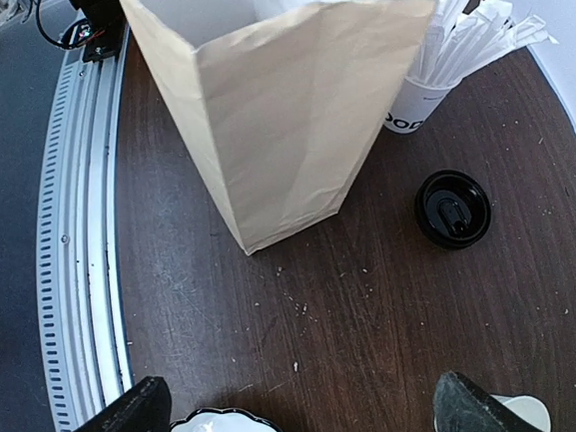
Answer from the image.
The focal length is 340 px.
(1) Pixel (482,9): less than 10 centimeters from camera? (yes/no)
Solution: No.
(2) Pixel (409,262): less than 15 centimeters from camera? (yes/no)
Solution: No.
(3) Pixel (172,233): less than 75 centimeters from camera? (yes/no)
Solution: Yes.
